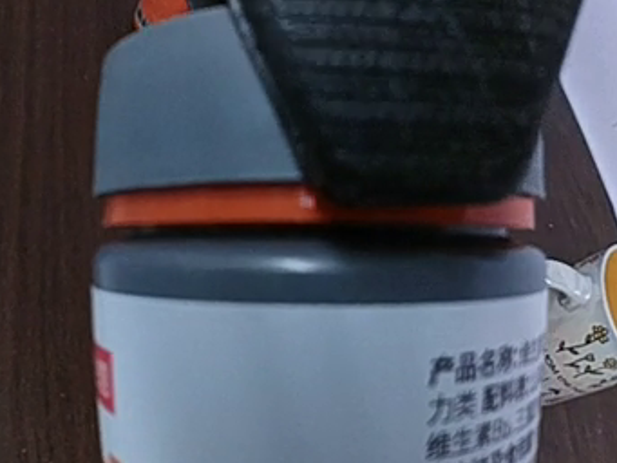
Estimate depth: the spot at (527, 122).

About 4.7 centimetres.

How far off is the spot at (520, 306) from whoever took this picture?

Looks like 5.3 centimetres.

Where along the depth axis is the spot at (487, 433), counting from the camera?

It's 5.0 centimetres away.

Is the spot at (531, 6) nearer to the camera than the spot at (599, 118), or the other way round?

Going with the spot at (531, 6).

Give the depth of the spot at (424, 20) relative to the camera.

The depth is 4.5 centimetres.

